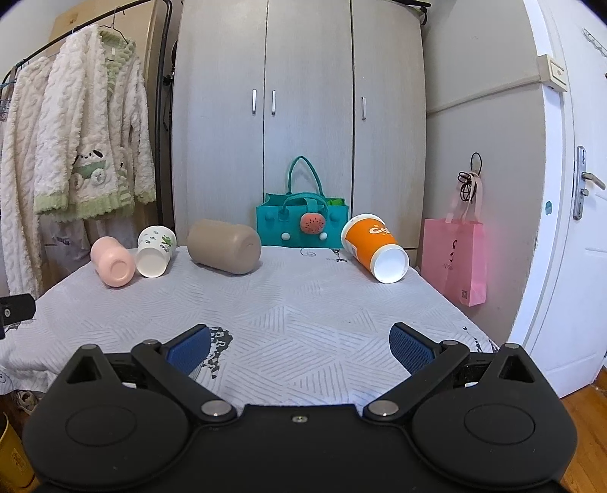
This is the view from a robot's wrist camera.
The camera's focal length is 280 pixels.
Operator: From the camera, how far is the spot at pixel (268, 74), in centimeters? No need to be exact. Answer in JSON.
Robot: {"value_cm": 90}
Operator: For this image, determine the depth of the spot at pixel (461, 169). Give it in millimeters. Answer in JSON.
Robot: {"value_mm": 910}
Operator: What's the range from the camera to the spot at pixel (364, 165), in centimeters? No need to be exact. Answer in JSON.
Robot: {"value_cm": 109}
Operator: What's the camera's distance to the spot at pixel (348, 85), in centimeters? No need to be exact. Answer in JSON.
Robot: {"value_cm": 97}
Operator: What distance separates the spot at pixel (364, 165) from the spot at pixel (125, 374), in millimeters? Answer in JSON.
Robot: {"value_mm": 1151}
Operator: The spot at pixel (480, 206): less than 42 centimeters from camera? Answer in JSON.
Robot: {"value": false}
